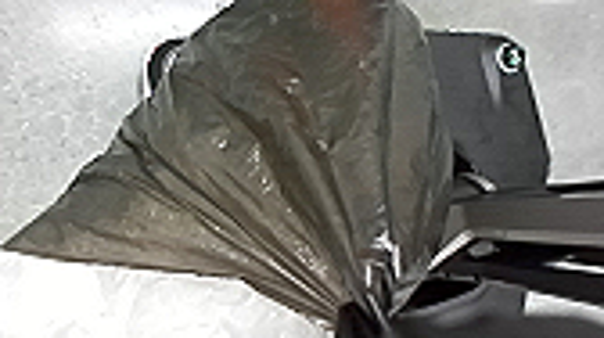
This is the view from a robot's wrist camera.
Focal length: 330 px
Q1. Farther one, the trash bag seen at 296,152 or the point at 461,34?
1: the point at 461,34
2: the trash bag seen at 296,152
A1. 1

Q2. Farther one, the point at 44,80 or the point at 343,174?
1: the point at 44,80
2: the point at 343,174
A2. 1

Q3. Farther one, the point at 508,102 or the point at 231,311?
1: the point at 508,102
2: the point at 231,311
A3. 2

